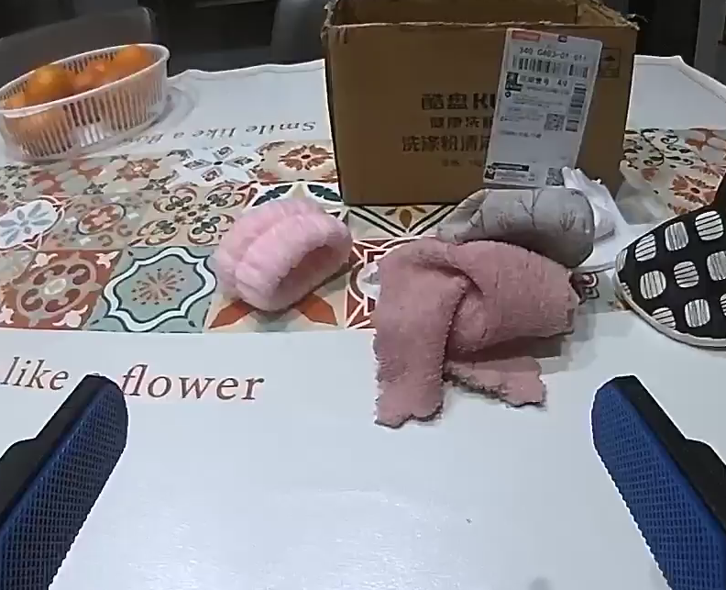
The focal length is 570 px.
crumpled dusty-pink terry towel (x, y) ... (472, 322)
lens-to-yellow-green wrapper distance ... Can't see any yellow-green wrapper
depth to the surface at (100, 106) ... 56.6 cm
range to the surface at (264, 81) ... 73.0 cm
